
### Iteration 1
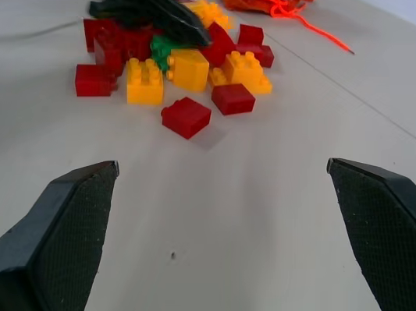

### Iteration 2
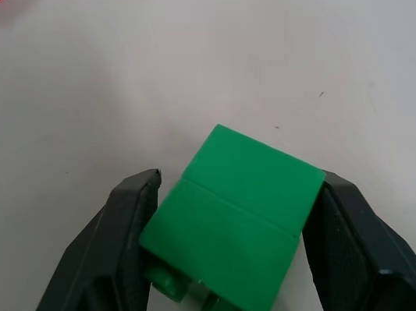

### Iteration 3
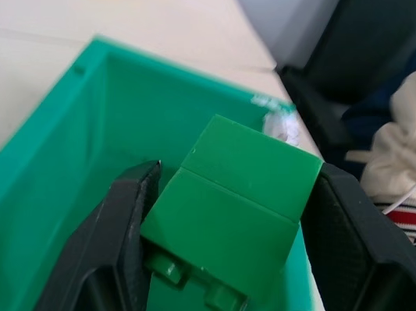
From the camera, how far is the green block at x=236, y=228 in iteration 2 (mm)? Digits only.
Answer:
72
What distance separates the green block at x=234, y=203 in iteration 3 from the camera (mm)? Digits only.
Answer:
77
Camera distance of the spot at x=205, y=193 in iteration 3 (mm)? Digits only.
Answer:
79
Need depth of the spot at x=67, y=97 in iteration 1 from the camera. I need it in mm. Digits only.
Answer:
271
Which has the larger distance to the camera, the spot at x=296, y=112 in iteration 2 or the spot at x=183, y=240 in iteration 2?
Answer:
spot at x=296, y=112 in iteration 2
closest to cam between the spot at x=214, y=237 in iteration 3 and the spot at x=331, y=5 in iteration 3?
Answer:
spot at x=214, y=237 in iteration 3
